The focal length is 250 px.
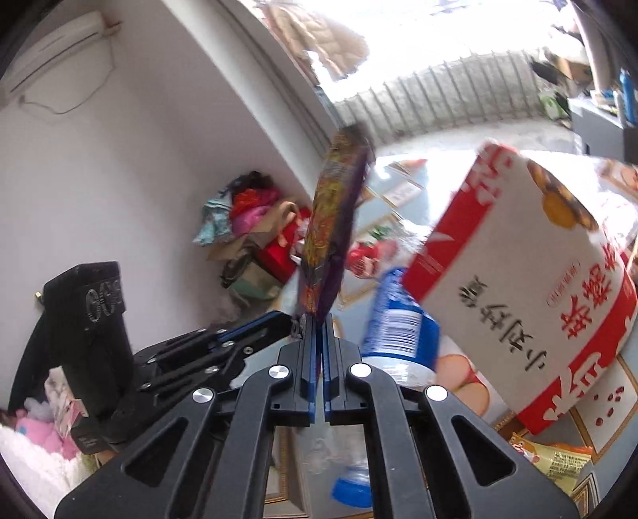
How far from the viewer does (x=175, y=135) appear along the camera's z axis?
1.12 m

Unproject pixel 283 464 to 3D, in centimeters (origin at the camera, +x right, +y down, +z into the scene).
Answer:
(-3.0, 18.5, 16.9)

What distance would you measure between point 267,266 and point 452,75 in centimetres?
202.9

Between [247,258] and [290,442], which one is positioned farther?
[247,258]

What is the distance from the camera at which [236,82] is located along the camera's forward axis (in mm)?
870

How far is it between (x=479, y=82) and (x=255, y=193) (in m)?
1.94

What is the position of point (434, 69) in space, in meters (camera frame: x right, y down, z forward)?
(0.958, -1.572, 1.350)

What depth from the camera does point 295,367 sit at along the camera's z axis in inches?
3.37

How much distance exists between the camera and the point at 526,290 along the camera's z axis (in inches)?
4.34

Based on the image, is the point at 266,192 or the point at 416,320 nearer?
the point at 416,320

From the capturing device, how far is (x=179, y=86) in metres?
0.89

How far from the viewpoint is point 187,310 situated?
50.32 inches

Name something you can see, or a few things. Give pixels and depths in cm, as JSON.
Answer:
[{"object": "blue-labelled plastic bottle", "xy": [399, 331], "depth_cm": 15.2}, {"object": "packet", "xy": [330, 223], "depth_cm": 11.1}, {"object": "red-and-white carton", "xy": [518, 271], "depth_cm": 11.5}]

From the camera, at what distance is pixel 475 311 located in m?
0.14

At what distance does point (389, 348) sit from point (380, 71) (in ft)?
7.53

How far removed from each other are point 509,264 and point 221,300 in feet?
4.55

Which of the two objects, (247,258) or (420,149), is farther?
(420,149)

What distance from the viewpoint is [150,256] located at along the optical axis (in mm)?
1124
